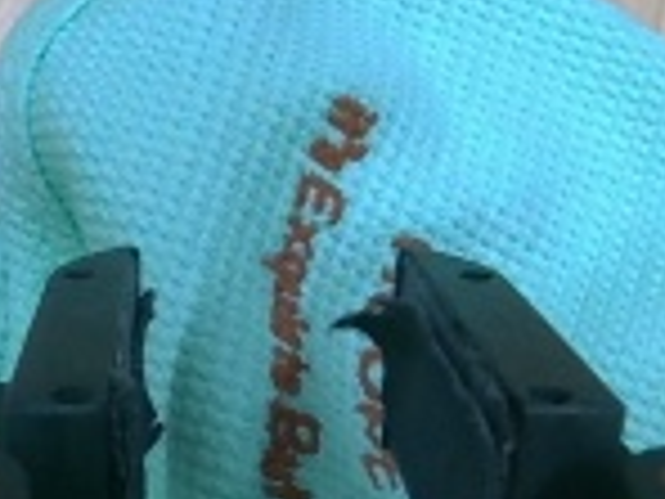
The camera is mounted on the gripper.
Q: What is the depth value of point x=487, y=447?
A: Its depth is about 81 millimeters.
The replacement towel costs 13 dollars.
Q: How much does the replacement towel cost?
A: 13 dollars
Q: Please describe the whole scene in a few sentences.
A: A pale teal fabric with a waffle-like texture fills most of the view, with reddish-brown lettering running down it. Two dark gripper jaws reach in from the lower left and lower right. The picture is blurry, so much of the lettering is hard to read.
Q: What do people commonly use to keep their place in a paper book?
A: A bookmark
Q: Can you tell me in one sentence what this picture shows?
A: A close-up view of a light teal textured cloth with reddish-brown lettering, seen between two dark gripper jaws.
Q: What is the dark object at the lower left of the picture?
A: A gripper jaw
